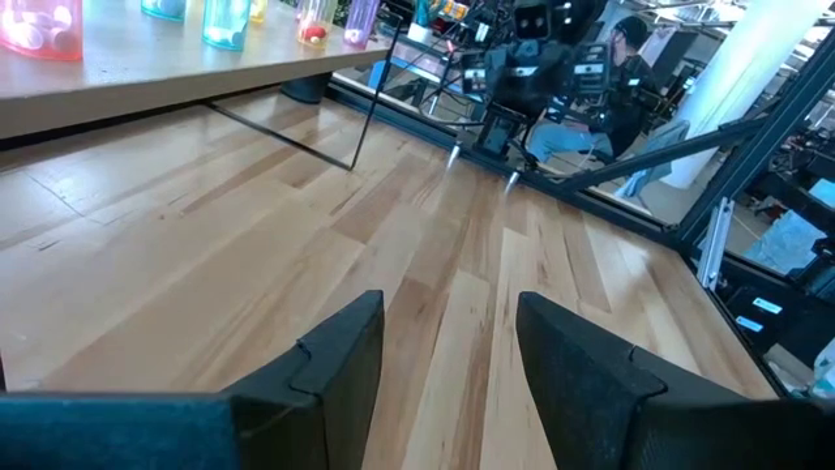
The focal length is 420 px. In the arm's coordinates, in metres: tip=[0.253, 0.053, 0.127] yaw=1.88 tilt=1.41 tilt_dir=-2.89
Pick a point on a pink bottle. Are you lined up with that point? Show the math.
Pink bottle: at (42, 33)
Spot straight below the gripper: below the picture
Error right in the picture ≈ -0.148 m
Error up in the picture ≈ 0.068 m
Picture right, in the arm's axes = (cos(yaw), sin(yaw)) = (cos(1.88), sin(1.88)) = (-0.304, 0.953)
Picture up, in the arm's axes = (-sin(yaw), cos(yaw)) = (-0.953, -0.304)
Move = error right * picture right + error up * picture up = -0.148 * (-0.304, 0.953) + 0.068 * (-0.953, -0.304) = (-0.020, -0.162) m
New position = tip + move = (0.253, 0.053) + (-0.020, -0.162) = (0.233, -0.109) m
Distance to move = sqrt((-0.020)^2 + (-0.162)^2) = 0.163 m
Lined up (within 0.02 m)? 0.163 >= 0.02, so no
